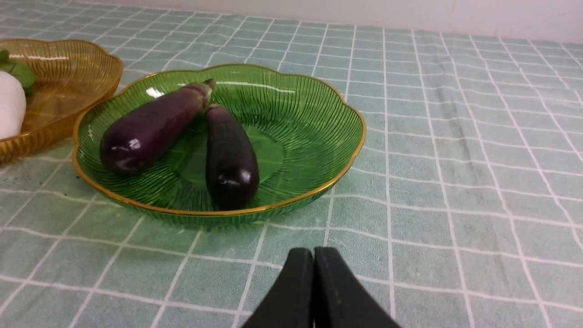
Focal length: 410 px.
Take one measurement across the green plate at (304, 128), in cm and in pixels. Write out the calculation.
Actual span: about 23.5 cm
Edges: (72, 162), (365, 129)
Apparent span = sqrt((365 - 72)^2 + (162 - 129)^2) = 295 px
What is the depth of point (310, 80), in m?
0.441
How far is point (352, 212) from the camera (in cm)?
32.9
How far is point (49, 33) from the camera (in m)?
0.636
